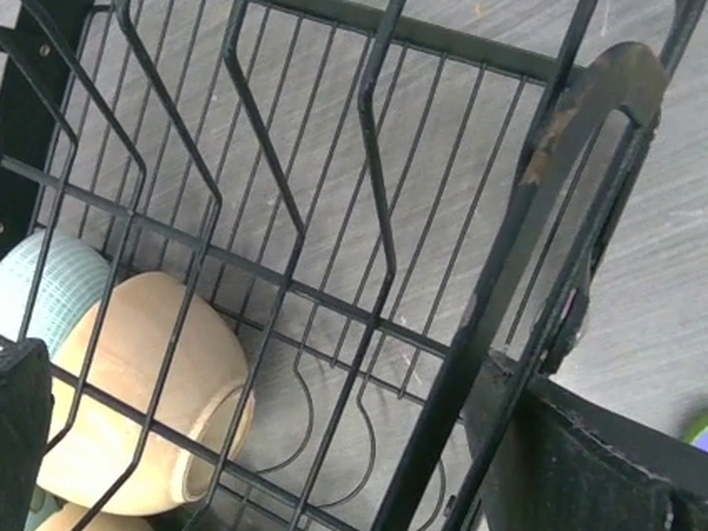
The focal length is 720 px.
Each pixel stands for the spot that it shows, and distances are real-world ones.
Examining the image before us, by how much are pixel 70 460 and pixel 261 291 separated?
0.130 m

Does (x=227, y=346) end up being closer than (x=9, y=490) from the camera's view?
No

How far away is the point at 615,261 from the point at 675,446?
246 millimetres

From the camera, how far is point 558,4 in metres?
0.328

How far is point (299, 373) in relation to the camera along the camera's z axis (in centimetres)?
37.8

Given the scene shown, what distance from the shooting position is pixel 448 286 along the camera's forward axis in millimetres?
353

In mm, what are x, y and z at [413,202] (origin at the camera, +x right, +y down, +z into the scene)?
(27, -30, 354)

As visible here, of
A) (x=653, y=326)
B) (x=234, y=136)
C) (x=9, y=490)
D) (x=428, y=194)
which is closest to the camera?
(x=9, y=490)

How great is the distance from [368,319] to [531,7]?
15.7cm

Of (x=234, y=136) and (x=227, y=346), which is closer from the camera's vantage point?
(x=227, y=346)

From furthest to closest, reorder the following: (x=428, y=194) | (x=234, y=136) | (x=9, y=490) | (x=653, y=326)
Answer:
(x=234, y=136)
(x=428, y=194)
(x=653, y=326)
(x=9, y=490)

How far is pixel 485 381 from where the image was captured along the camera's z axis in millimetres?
135

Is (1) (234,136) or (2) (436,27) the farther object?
(1) (234,136)

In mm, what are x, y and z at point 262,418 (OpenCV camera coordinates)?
(-50, 83, 387)

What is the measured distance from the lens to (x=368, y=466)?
0.372 m

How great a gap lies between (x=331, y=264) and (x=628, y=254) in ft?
0.445

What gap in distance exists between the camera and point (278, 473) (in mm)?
388

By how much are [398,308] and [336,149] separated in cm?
8.4

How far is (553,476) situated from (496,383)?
0.024 metres

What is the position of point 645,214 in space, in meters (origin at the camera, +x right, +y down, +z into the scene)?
(0.124, -0.022, 0.326)

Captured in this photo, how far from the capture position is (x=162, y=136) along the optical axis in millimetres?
390

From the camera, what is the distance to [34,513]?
321mm

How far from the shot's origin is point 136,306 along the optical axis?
31.8cm
